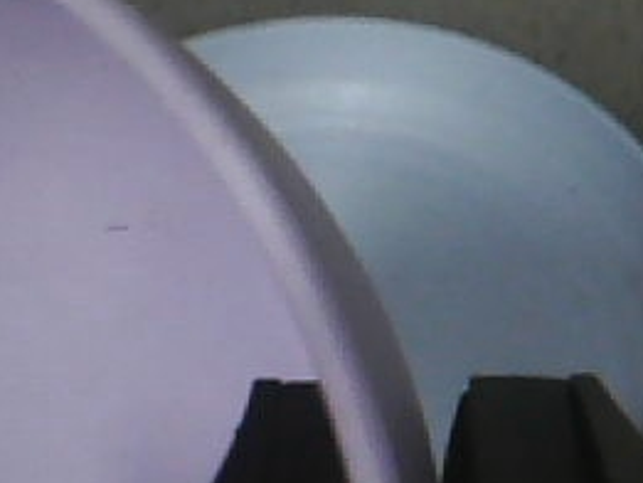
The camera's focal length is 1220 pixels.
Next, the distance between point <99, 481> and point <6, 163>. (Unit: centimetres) Around 4.0 centimetres.
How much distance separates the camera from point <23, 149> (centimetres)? 14.3 centimetres or so.
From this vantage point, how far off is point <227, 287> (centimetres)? Point <227, 287> sits about 14.1 centimetres away.
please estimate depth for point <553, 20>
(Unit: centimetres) Close to 39.3 centimetres.
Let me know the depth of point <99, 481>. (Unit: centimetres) It's about 15.4 centimetres away.
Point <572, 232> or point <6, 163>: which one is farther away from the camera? Point <572, 232>, it's more distant.
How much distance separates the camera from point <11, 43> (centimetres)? The camera is 13.3 centimetres from point <11, 43>.
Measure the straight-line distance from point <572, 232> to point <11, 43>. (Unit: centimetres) About 22.5 centimetres.
